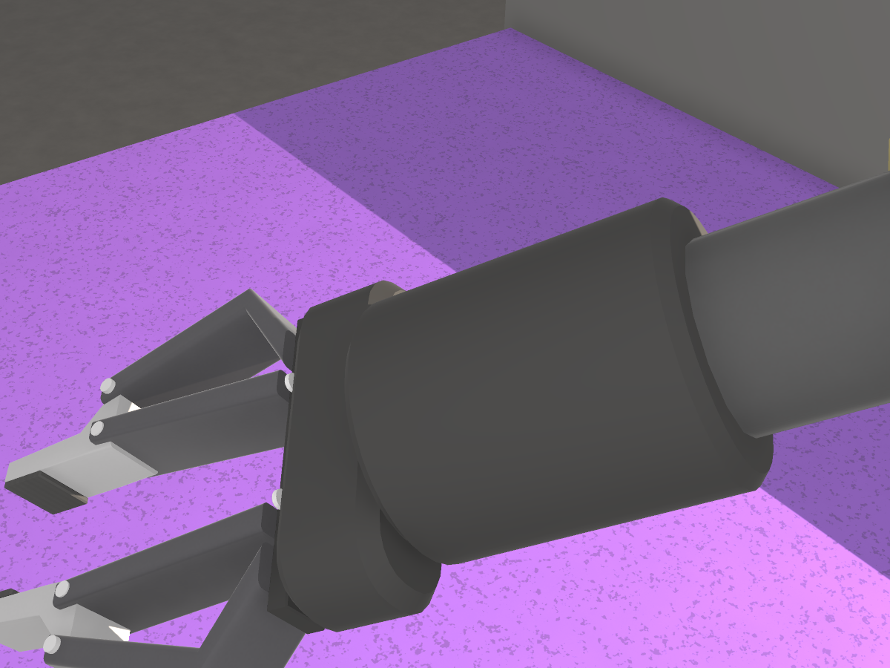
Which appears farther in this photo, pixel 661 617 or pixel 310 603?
pixel 661 617

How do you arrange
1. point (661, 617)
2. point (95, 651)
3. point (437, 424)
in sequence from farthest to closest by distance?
point (661, 617) → point (95, 651) → point (437, 424)

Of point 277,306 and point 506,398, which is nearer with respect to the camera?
point 506,398

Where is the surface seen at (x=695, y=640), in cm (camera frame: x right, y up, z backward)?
(15.5, -18.9, -72.6)

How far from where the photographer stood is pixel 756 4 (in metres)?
1.18

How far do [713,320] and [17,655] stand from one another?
0.60 m

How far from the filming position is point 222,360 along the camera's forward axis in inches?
13.58

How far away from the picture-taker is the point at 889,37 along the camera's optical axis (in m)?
1.07

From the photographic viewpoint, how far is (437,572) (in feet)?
0.92

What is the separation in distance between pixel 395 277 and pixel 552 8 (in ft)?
1.76

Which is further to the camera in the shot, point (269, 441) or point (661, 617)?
point (661, 617)

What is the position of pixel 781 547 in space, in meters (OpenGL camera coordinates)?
(0.226, -0.144, -0.789)

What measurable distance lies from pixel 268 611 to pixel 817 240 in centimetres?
14.8

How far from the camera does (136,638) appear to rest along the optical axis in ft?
2.35

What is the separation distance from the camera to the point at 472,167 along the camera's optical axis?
1.20 metres

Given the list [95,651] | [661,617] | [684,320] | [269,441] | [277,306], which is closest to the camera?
[684,320]

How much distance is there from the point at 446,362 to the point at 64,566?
1.919 feet

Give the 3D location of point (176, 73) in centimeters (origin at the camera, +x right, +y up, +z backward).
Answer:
(-73.6, 71.4, -321.9)

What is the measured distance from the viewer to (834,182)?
118.2 cm

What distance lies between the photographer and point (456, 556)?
0.27 m

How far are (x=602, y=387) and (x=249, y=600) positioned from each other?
0.10m

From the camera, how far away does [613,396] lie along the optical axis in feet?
0.77

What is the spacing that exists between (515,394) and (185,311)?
78.0cm
